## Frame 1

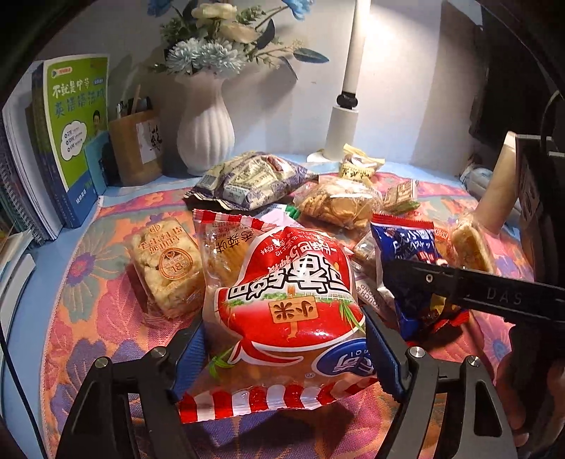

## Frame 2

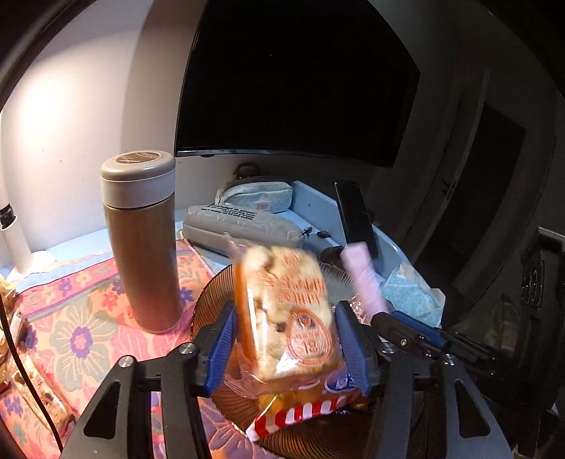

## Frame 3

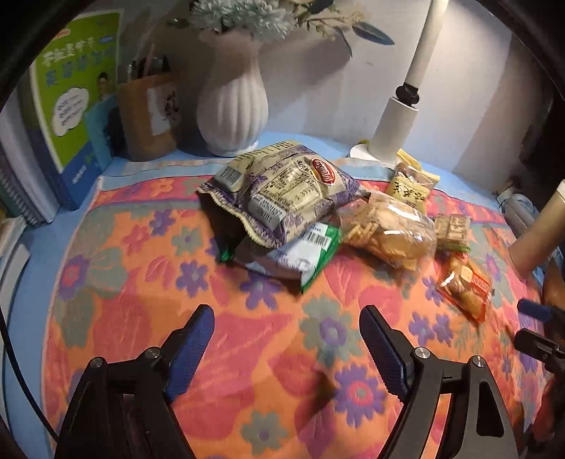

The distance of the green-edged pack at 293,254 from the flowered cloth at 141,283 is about 117 millimeters.
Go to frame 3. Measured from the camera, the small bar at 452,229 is 182 millimeters away.
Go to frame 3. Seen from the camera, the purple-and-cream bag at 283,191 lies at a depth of 150 millimeters.
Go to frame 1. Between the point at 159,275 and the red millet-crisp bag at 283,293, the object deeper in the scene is the point at 159,275.
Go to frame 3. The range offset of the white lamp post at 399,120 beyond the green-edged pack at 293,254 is 81 millimeters.
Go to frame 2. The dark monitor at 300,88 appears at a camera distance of 362 millimeters.
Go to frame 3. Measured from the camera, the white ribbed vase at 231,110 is 204 millimeters away.
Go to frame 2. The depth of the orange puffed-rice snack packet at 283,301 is 103 millimeters.
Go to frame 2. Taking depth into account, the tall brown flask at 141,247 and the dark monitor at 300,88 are 423 millimeters apart.
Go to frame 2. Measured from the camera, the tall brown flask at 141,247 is 157 millimeters away.
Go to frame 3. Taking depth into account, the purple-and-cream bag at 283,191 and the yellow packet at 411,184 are 153 millimeters apart.
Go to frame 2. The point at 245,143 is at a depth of 375 millimeters.
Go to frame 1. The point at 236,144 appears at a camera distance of 378 millimeters.
